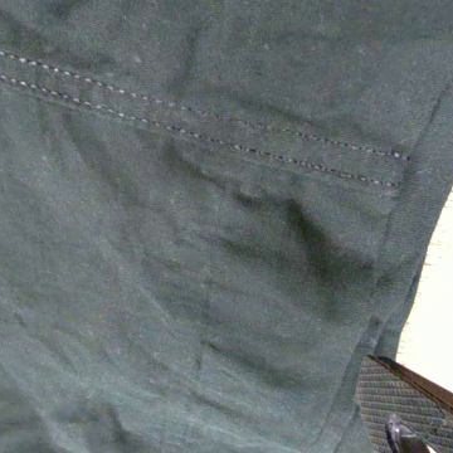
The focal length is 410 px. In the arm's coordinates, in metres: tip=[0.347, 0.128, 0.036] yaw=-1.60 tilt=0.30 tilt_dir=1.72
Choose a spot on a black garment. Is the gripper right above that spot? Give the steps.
Black garment: at (113, 189)
Going straight down, the gripper lands at: (218, 268)
Offset right in the image ≈ -0.036 m
Offset up in the image ≈ 0.024 m
Image right, in the arm's axes = (cos(yaw), sin(yaw)) = (cos(-1.60), sin(-1.60)) = (-0.029, -1.000)
Image up, in the arm's axes = (-sin(yaw), cos(yaw)) = (1.000, -0.029)
Move = offset right · image right + offset up · image up = -0.036 · (-0.029, -1.000) + 0.024 · (1.000, -0.029) = (0.025, 0.035) m
Target = tip + move = (0.347, 0.128) + (0.025, 0.035) = (0.372, 0.163) m
Distance to move = √(0.025² + 0.035²) = 0.043 m
Lined up (within 0.02 m)? 0.043 ≥ 0.02, so no
